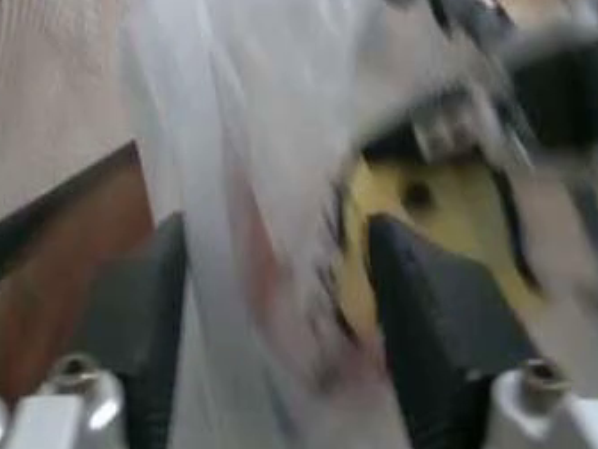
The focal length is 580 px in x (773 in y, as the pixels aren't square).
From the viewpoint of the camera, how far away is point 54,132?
53.6cm

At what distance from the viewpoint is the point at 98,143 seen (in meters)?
0.573

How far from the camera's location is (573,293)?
20.0cm

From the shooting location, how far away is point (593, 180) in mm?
189

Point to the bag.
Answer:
(264,179)
